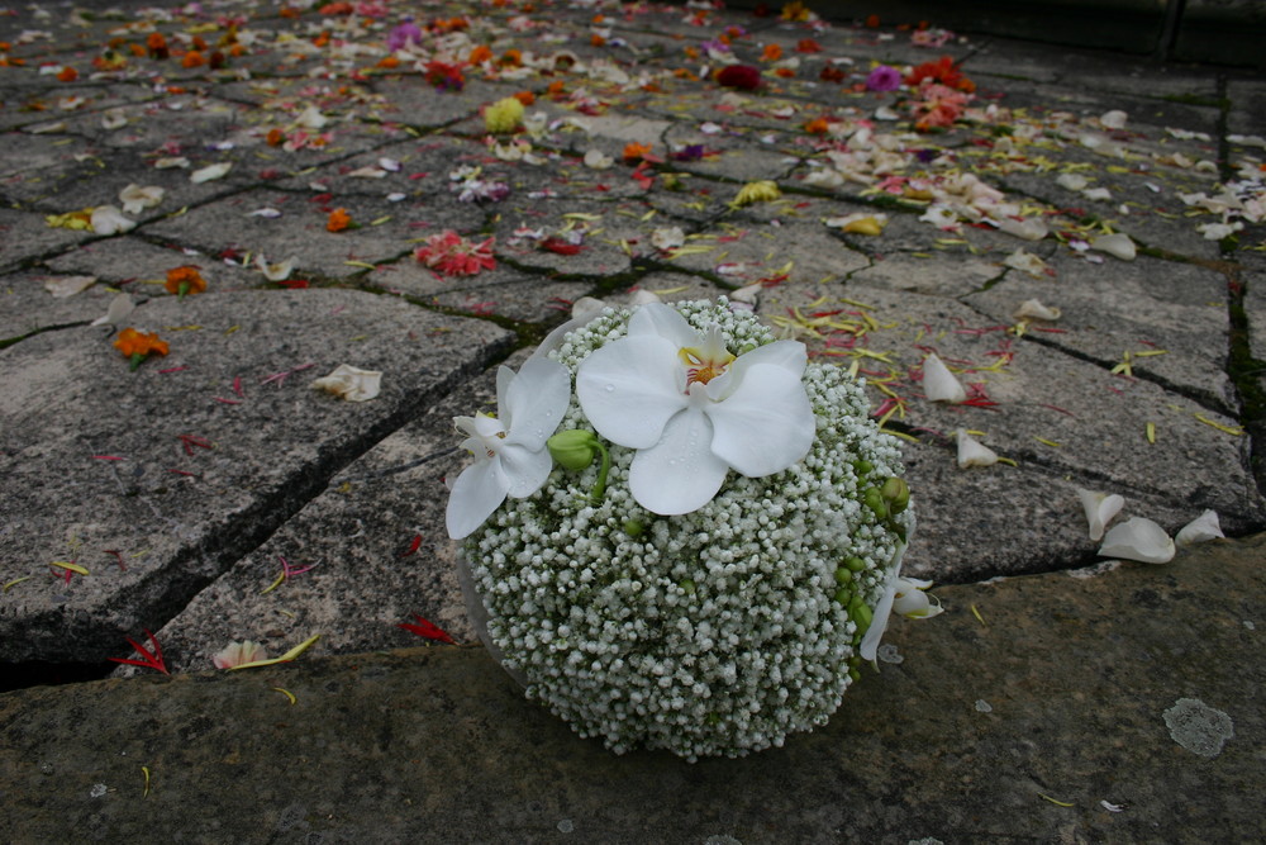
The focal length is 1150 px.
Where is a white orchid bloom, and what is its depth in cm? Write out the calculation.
Location: (695, 407)
Edges: (576, 384), (814, 430)
Size in pixels = √((814 − 576)² + (430 − 384)²) = 242 px
Physical size ≈ 9.4 cm
Distance = focal length × physical size ÷ size in pixels = 1150 × 9.4 ÷ 242 = 44.7 cm
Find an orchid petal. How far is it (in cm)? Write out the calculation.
Location: (883, 609)
Edges: (865, 659), (904, 544)
Size in pixels = √((904 − 865)² + (659 − 544)²) = 121 px
Physical size ≈ 5.1 cm
Distance = focal length × physical size ÷ size in pixels = 1150 × 5.1 ÷ 121 = 48.5 cm
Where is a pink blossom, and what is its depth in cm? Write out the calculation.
Location: (456, 255)
Edges: (415, 251), (495, 259)
Size in pixels = √((495 − 415)² + (259 − 251)²) = 80 px
Physical size ≈ 6.4 cm
Distance = focal length × physical size ÷ size in pixels = 1150 × 6.4 ÷ 80 = 92.0 cm
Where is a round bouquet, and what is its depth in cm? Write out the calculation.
Location: (684, 531)
Edges: (498, 375), (855, 672)
Size in pixels = √((855 − 498)² + (672 − 375)²) = 464 px
Physical size ≈ 18.1 cm
Distance = focal length × physical size ÷ size in pixels = 1150 × 18.1 ÷ 464 = 44.9 cm
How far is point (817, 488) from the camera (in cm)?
44.6
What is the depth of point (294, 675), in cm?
53.0
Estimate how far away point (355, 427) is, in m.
0.686
